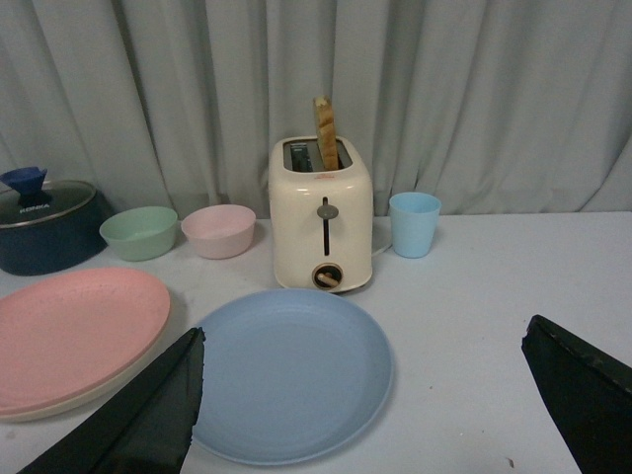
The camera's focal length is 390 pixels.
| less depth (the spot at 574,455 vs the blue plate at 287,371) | the spot at 574,455 |
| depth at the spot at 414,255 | 60.3 centimeters |
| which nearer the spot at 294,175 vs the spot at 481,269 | the spot at 294,175 |
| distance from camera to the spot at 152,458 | 7.4 centimeters |
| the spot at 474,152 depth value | 64.4 centimeters |
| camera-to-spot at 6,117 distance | 60.8 centimeters |
